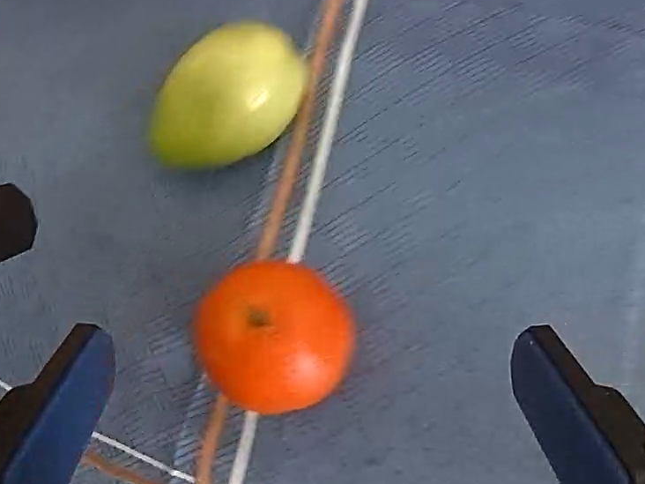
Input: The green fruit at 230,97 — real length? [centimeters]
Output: 5.5
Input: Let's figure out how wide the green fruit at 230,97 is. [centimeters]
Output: 3.8
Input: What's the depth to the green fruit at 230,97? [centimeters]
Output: 15.4
